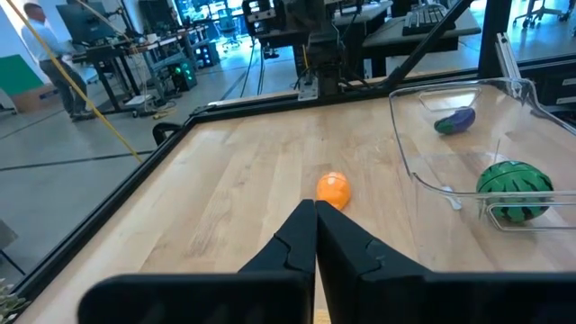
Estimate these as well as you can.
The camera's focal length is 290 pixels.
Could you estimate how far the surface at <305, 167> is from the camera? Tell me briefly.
19 inches or so.
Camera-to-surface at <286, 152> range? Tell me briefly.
About 21 inches from the camera.
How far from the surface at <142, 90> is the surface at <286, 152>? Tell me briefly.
Around 158 inches.
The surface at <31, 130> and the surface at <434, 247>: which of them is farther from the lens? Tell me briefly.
The surface at <31, 130> is deeper.
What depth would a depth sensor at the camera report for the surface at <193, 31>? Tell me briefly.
185 inches or so.
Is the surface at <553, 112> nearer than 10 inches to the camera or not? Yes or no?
no
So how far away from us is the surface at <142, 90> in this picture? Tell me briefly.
I'd estimate 154 inches.
